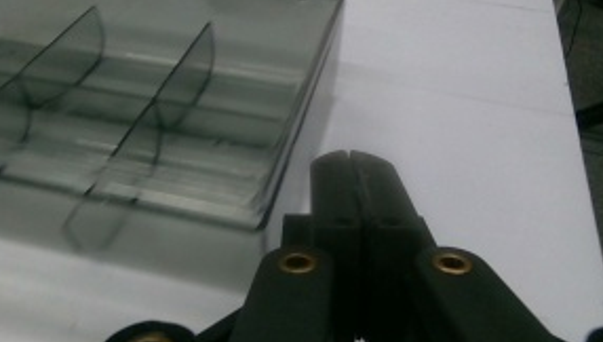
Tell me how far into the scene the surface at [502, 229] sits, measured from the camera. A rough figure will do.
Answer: Maybe 17 centimetres.
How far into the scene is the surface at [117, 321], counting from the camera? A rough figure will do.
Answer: The surface at [117, 321] sits about 14 centimetres away.
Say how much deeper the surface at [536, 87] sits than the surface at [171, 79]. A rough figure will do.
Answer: Around 5 centimetres deeper.
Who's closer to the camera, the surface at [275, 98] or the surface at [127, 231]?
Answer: The surface at [127, 231], it seems.
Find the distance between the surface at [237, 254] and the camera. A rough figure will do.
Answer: I'd estimate 13 centimetres.
